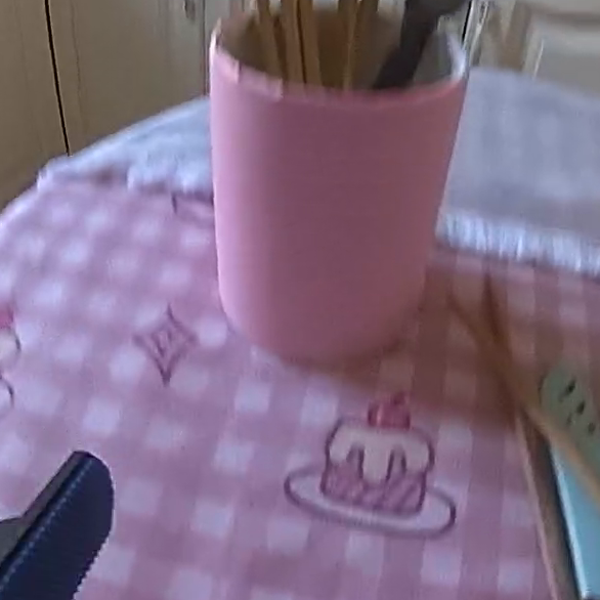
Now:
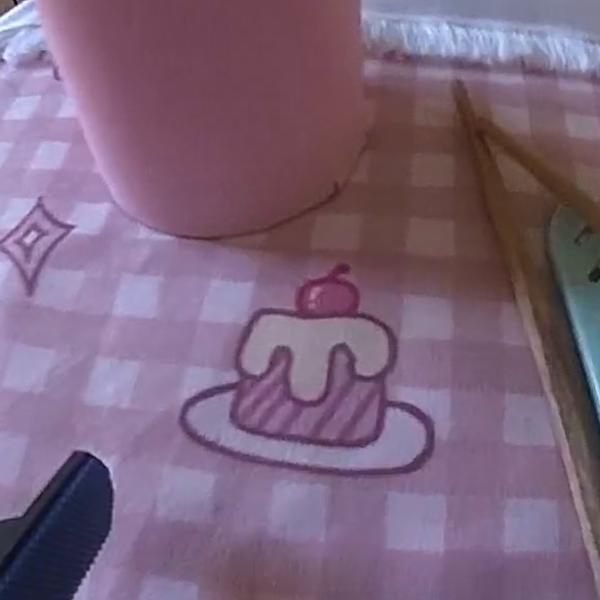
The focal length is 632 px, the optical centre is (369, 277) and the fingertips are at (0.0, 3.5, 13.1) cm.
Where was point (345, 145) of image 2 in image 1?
[406, 313]
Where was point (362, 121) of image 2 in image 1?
[418, 297]
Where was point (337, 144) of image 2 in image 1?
[401, 313]
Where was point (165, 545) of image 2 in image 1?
[270, 567]
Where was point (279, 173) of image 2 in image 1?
[366, 329]
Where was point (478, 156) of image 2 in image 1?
[496, 329]
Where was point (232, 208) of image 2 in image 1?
[324, 346]
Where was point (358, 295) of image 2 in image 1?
[409, 417]
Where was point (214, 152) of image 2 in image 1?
[331, 310]
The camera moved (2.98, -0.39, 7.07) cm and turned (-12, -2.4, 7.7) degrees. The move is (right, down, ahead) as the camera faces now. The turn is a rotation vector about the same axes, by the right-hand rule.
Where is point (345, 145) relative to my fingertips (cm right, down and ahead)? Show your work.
Match in image 1: (406, 313)
Lens distortion: small
Corrected for the turn = (406, 313) rotated by (12, 2.4, -7.7) degrees = (429, 173)
Shift in x = 429 - 345 = 84 px
Pixels from centre = 429 - 369 = 60 px
Depth = (focal length * move right - pixels from centre * move ahead) / shift = (632 * 2.98 - 60 * 7.07) / 84 = (1883.36 - 424.2) / 84 = 1459.16 / 84 = 17.4 cm
Right of the camera = (x - centre x) * depth / focal length = (345 - 369) * 17.4 / 632 = -0.7 cm
Down from the camera = (y - centre y) * depth / focal length = (145 - 277) * 17.4 / 632 = -3.6 cm
From the fingertips = (right, down, depth) - fingertips = (-0.7, -3.6, 17.4) - (0.0, 3.5, 13.1) = (-0.7, -7.1, 4.3) cm
Between the fingers? no
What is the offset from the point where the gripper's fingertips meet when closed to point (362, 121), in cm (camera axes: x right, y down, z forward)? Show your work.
Match in image 1: (418, 297)
Lens distortion: small
Corrected for the turn = (418, 297) rotated by (12, 2.4, -7.7) degrees = (439, 155)
Shift in x = 439 - 362 = 77 px
Pixels from centre = 439 - 369 = 70 px
Depth = (focal length * move right - pixels from centre * move ahead) / shift = (632 * 2.98 - 70 * 7.07) / 77 = (1883.36 - 494.9) / 77 = 1388.46 / 77 = 18.0 cm
Right of the camera = (x - centre x) * depth / focal length = (362 - 369) * 18.0 / 632 = -0.2 cm
Down from the camera = (y - centre y) * depth / focal length = (121 - 277) * 18.0 / 632 = -4.4 cm
From the fingertips = (right, down, depth) - fingertips = (-0.2, -4.4, 18.0) - (0.0, 3.5, 13.1) = (-0.2, -7.9, 4.9) cm
Between the fingers? no
